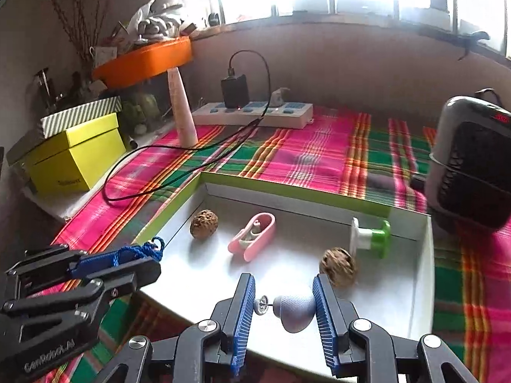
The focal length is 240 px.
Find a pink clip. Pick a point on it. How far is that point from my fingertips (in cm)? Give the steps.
Where the fingertips would meet: pixel (283, 286), depth ≈ 12.9 cm
Pink clip: pixel (258, 233), depth ≈ 21.7 cm
Forward = object depth - fingertip depth = 21.7 - 12.9 = 8.8 cm
Right of the fingertips ≈ -2.2 cm
Down from the fingertips ≈ -2.6 cm
Straight-line distance = √(forward² + right² + down²) = √(8.8² + (-2.2)² + (-2.6)²) = 9.4 cm
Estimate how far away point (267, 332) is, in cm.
15.9
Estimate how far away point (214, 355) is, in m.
0.07
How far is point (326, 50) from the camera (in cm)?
40.7
